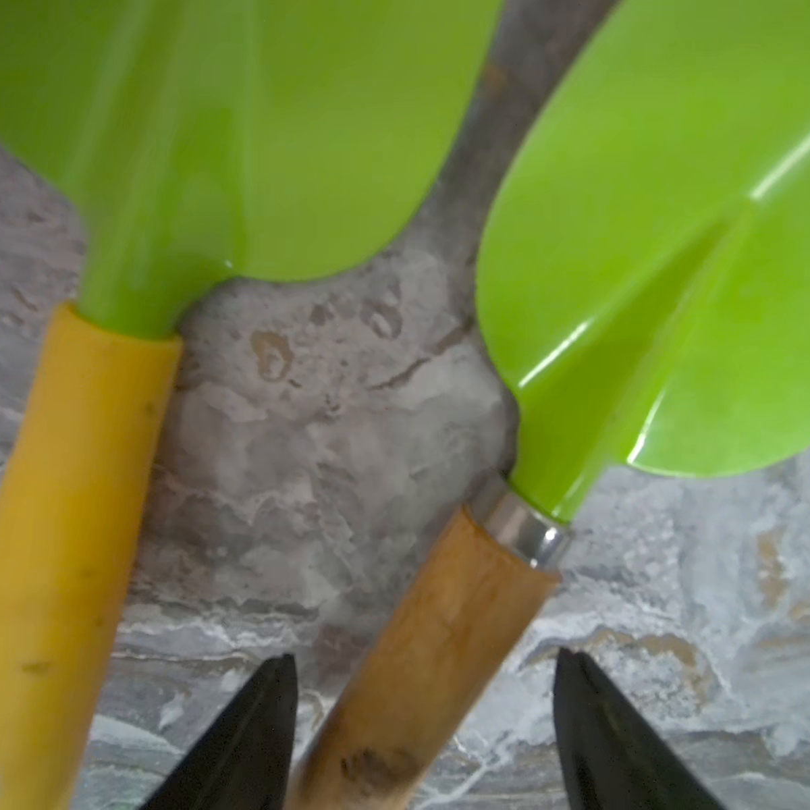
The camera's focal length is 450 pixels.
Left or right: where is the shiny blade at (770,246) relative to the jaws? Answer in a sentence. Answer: To line up with the shiny blade at (770,246), the gripper must shift right.
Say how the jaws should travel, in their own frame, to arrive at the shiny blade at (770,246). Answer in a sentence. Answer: The hand-frame displacement from the fingertips to the shiny blade at (770,246) is 5.1 cm to the right, 7.8 cm up and 0.9 cm forward.
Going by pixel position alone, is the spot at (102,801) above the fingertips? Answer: No.
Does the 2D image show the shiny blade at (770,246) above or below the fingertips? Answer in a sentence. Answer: In the 2D image, the shiny blade at (770,246) is above the fingertips.
